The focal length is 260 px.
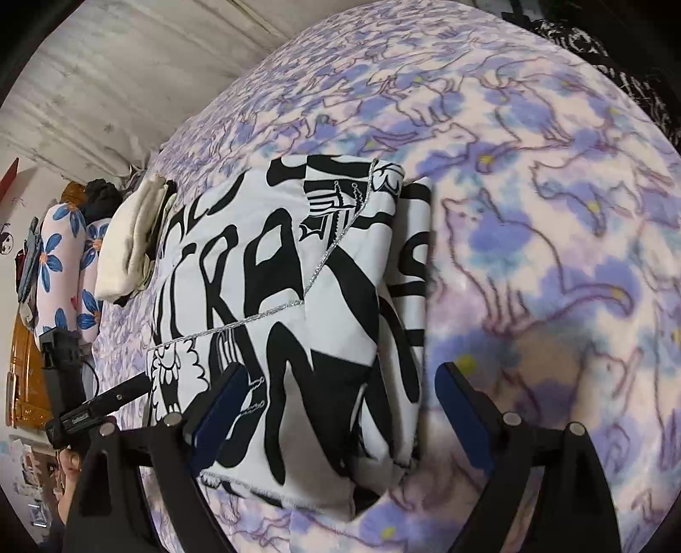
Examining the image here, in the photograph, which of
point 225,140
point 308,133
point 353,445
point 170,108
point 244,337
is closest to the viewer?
point 353,445

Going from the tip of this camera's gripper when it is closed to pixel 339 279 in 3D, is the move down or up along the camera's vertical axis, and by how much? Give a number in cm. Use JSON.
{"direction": "up", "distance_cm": 4.3}

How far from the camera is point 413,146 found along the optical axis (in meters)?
0.20

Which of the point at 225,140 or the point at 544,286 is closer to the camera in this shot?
the point at 544,286

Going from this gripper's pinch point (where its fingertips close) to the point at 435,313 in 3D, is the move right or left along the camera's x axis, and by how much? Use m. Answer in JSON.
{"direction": "right", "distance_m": 0.055}

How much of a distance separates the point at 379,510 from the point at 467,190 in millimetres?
224

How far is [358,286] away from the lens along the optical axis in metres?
0.13

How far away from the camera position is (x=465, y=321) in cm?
13.7

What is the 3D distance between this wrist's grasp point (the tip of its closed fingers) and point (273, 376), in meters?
0.04

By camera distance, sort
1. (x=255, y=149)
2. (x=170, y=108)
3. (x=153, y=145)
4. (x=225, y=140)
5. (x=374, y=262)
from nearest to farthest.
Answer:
(x=374, y=262) → (x=255, y=149) → (x=225, y=140) → (x=170, y=108) → (x=153, y=145)

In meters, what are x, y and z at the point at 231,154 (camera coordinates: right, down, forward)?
(-0.201, -0.251, 0.396)

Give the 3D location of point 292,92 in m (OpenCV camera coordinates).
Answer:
(-0.092, -0.367, 0.370)

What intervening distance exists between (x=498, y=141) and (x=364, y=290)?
0.567ft

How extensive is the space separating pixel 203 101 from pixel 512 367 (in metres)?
1.48

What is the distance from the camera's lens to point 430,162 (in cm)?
18.6

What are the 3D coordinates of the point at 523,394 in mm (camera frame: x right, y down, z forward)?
(96, 54, 106)

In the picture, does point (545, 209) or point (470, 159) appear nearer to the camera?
point (545, 209)

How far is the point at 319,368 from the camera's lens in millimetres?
123

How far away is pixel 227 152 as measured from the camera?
1.354ft

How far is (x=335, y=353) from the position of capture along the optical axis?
122 millimetres

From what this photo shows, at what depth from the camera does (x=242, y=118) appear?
439 mm

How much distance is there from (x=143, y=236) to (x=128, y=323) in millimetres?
217

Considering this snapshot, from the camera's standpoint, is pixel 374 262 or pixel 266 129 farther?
pixel 266 129

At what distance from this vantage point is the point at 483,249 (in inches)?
5.70

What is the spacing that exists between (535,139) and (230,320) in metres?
0.28

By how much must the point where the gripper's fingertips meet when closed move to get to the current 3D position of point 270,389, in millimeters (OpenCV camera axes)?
(-40, 16, 2)

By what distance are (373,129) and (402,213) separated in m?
0.14
